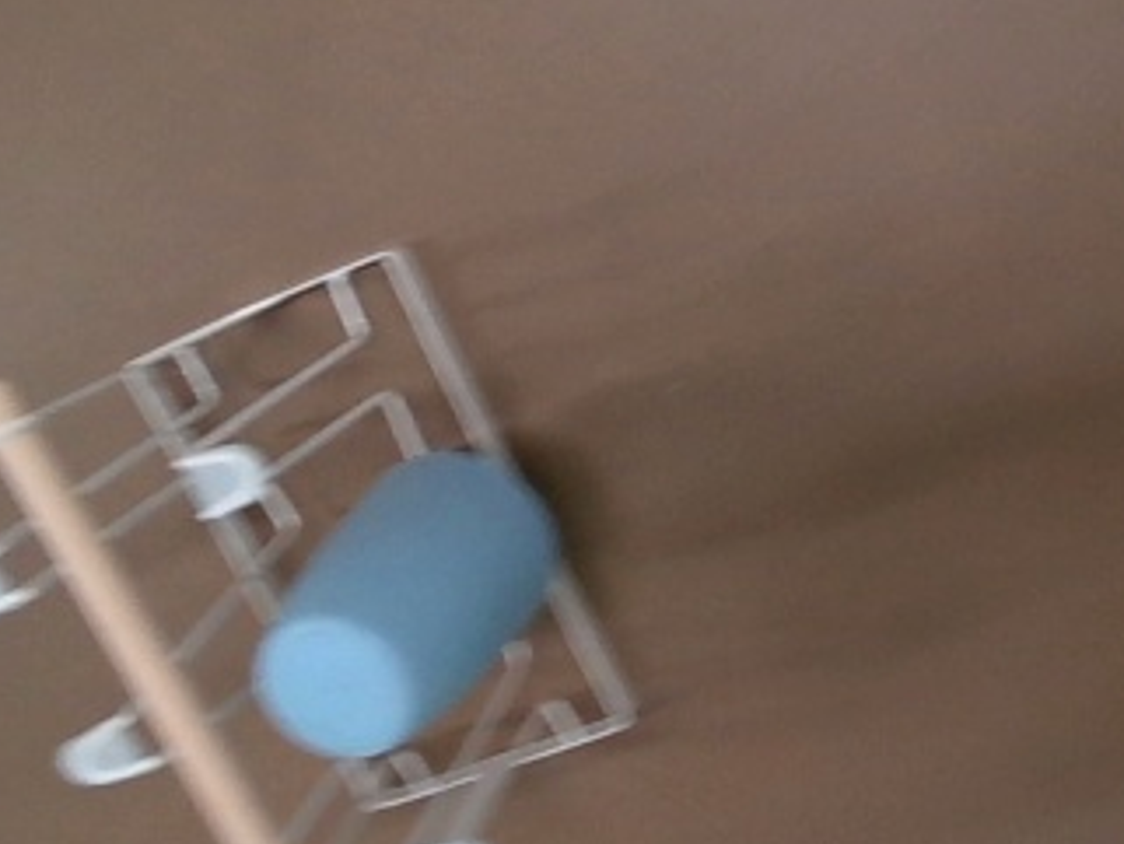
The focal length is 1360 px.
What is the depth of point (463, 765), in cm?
62.6
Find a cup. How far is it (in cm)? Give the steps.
Location: (411, 604)
Opposite edges: (330, 537), (483, 676)
Size in pixels = √((483 − 330)² + (676 − 537)²) = 207 px
Actual size ≈ 7.5 cm
Distance from the camera = focal length × actual size ÷ size in pixels = 1360 × 7.5 ÷ 207 = 49.3 cm
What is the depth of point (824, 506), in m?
0.560
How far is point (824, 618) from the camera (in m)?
0.577
